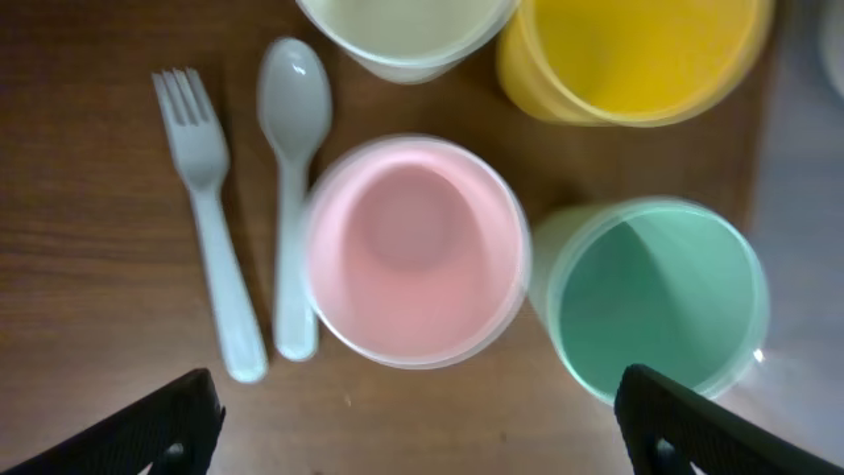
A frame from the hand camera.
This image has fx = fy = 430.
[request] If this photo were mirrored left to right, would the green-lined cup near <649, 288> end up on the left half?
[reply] yes
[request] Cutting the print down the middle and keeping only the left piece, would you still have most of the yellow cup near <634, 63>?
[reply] no
